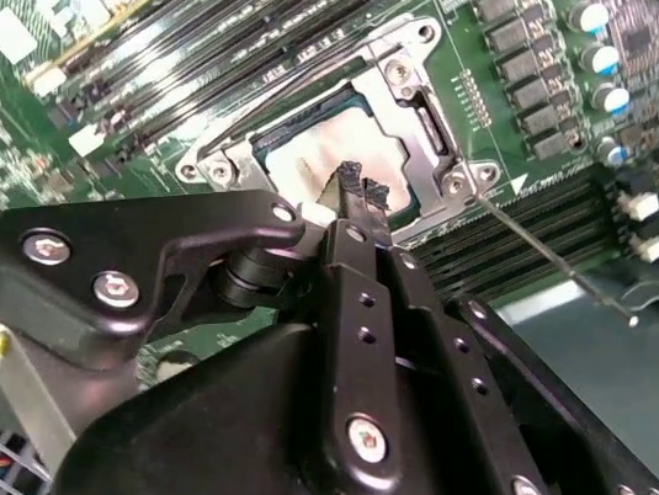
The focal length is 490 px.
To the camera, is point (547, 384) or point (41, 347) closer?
point (41, 347)

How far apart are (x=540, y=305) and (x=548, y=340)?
0.059 ft

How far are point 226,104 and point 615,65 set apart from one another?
0.13m

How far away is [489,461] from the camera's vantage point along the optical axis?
2.70 inches

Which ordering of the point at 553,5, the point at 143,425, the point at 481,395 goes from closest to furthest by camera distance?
the point at 143,425 → the point at 481,395 → the point at 553,5

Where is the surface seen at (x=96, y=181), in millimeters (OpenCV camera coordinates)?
(-87, -25, 179)

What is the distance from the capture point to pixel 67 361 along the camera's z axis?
0.07m

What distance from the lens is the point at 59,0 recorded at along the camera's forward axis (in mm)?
145

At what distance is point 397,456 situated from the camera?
6.3 cm

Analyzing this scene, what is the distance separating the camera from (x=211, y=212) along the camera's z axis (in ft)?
0.32

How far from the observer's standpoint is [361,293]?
9.4cm

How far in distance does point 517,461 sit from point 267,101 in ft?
0.42

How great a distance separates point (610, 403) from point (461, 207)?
8.2 cm

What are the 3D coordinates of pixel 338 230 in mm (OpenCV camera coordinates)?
(2, -4, 118)

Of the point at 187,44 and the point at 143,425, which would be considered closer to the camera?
the point at 143,425

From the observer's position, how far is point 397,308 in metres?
0.11

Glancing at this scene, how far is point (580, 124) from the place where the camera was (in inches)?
6.72

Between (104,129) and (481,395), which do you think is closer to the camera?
(481,395)

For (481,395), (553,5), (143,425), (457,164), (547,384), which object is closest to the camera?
(143,425)

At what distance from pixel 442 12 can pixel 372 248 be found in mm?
83

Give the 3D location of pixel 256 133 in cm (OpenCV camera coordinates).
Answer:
(-2.5, -3.9, 16.6)

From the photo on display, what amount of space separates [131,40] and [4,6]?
4.1 centimetres

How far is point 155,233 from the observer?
0.276 feet
